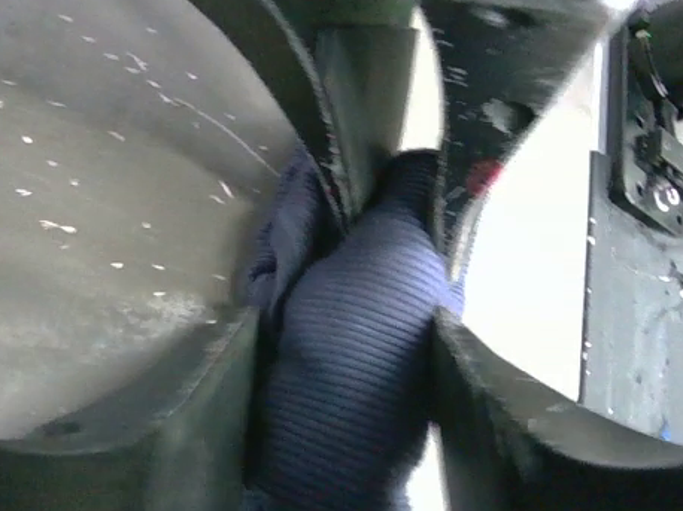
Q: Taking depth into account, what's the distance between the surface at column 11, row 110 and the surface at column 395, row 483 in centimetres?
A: around 12.0 cm
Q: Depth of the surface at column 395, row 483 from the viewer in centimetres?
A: around 12.3 cm
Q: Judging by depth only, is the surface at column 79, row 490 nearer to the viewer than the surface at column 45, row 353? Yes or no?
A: yes
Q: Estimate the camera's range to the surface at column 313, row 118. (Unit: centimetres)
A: around 11.8 cm
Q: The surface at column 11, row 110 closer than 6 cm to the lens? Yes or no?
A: no
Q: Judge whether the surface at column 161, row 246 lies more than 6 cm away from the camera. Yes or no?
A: yes
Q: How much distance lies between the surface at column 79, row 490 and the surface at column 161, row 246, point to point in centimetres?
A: around 10.8 cm
